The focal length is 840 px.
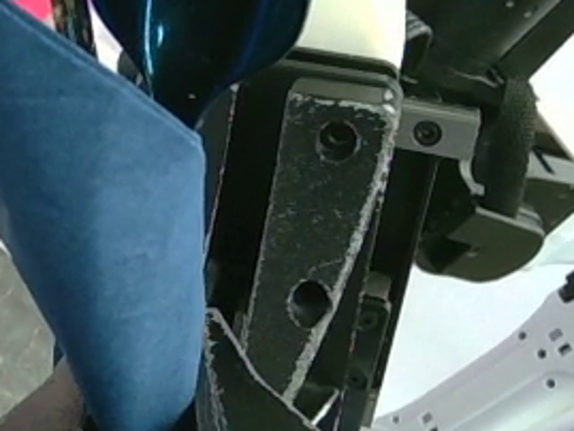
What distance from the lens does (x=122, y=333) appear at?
9.3cm

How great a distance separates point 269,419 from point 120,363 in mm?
18

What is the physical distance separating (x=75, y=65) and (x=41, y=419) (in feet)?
0.129

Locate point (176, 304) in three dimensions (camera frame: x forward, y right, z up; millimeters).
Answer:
(96, -13, -10)

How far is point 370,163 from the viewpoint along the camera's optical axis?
167 millimetres

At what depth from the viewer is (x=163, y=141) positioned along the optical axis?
0.087m

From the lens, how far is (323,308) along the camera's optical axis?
0.562 feet

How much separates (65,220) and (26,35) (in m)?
0.020

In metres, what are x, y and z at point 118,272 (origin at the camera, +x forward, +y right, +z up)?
(0.090, -0.018, -0.006)

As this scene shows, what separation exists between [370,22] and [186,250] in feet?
0.318

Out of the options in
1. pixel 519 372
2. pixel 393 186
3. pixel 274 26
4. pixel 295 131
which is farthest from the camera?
pixel 519 372

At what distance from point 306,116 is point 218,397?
3.07 inches

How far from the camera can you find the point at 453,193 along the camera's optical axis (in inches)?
11.05

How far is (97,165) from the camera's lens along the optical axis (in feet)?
0.275

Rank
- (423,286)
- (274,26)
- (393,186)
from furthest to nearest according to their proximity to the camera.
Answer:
(423,286) > (393,186) > (274,26)

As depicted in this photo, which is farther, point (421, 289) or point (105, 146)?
point (421, 289)

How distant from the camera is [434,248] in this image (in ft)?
0.966

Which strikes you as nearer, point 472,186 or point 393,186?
point 393,186

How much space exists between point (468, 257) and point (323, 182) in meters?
0.144

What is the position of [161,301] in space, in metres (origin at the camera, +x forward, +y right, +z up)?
(0.094, -0.014, -0.010)

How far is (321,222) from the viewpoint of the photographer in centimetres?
16.8

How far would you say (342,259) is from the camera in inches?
6.66

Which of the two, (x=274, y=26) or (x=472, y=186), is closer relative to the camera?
(x=274, y=26)
